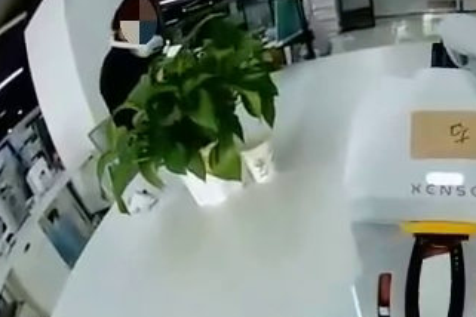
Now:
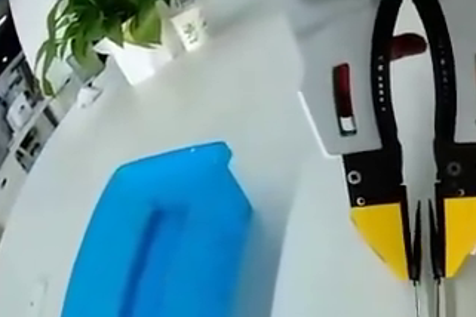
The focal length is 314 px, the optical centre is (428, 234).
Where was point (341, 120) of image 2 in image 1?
moved
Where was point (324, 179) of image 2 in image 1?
out of view
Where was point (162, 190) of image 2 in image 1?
out of view
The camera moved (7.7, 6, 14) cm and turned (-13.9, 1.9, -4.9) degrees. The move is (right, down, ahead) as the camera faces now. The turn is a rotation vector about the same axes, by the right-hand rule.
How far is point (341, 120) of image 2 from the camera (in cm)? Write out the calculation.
Match in image 1: it moved, so can't triangulate
Estimated depth ≈ 10.9 cm
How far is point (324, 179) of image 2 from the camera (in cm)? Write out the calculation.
Match in image 1: out of view, so can't triangulate
Estimated depth ≈ 19.6 cm
